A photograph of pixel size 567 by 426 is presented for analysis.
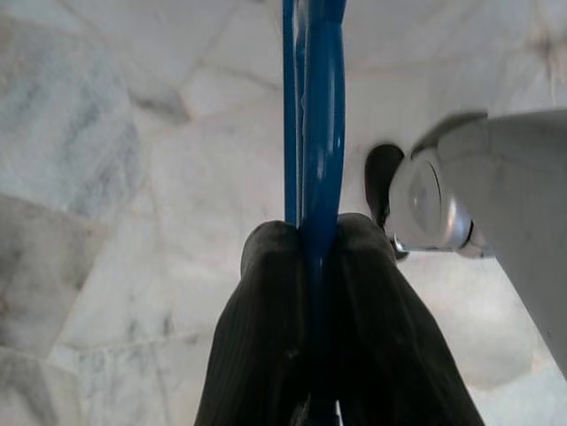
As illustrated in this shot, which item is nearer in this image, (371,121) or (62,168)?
(371,121)

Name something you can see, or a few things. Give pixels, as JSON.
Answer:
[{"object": "blue hanger", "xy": [312, 116]}]

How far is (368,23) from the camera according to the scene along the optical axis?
0.58 m

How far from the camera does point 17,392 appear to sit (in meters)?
0.75

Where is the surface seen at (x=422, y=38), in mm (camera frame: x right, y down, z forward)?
(210, -275, 573)

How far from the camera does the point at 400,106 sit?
589 millimetres

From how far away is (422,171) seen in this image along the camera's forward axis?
30.1 cm

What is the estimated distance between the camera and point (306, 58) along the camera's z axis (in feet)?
0.24

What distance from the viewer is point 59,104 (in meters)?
0.66

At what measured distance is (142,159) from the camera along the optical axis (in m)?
0.65

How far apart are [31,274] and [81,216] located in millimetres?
167

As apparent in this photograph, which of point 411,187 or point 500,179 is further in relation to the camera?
point 411,187

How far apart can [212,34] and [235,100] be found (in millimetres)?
114

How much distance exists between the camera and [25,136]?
67.3 centimetres

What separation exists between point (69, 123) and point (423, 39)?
2.076 feet

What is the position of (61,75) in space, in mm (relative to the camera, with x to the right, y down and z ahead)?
(-411, -244, 645)

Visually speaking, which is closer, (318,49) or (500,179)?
(318,49)

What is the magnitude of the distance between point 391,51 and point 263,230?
585 mm
